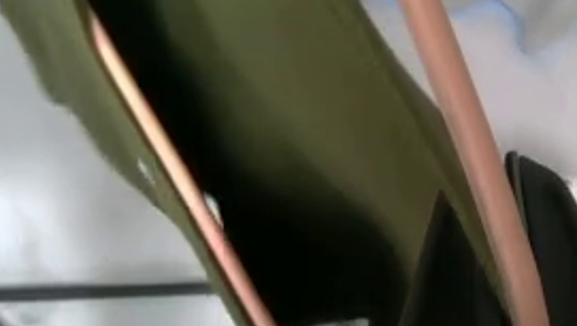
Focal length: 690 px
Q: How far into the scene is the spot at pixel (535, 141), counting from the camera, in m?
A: 1.242
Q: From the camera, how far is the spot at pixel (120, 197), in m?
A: 1.139
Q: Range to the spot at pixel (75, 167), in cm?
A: 115.2
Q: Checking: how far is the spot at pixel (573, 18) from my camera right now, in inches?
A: 47.5
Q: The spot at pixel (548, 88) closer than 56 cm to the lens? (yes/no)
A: no
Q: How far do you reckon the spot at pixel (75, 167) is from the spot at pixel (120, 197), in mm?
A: 82
